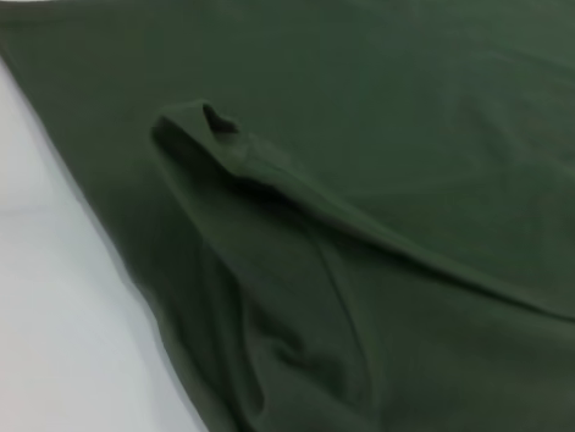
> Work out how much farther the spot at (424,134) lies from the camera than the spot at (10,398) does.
15.4 centimetres.
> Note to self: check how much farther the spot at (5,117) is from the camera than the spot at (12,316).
8.1 centimetres.
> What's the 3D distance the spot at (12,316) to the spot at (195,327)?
6.4 centimetres.
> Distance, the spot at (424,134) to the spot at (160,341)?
19.4 centimetres.
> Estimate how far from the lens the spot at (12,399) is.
23.8 centimetres.
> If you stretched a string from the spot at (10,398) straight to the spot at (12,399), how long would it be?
0.1 centimetres.
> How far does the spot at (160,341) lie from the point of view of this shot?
26.4 centimetres.
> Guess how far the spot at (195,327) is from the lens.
27.0 centimetres.
